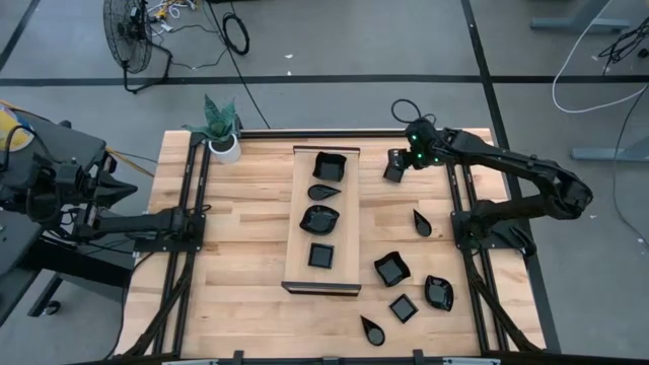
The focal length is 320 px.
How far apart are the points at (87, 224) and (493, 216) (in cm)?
97.5
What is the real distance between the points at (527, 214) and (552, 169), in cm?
16.0
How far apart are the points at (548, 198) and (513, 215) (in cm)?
15.2
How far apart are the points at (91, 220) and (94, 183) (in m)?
0.083
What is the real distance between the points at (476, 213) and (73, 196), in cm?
97.5
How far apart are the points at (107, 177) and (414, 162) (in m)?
0.757
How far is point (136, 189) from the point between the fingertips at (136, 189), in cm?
0.1
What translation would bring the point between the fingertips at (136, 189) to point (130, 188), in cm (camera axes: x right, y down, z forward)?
-1.0, -0.2, -0.5
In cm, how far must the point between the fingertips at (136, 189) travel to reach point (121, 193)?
3.0
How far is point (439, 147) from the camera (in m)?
0.790
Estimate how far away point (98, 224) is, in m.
0.700
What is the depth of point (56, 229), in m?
0.857
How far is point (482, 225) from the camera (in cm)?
91.9
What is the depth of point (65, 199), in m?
0.681
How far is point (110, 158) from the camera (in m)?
0.748
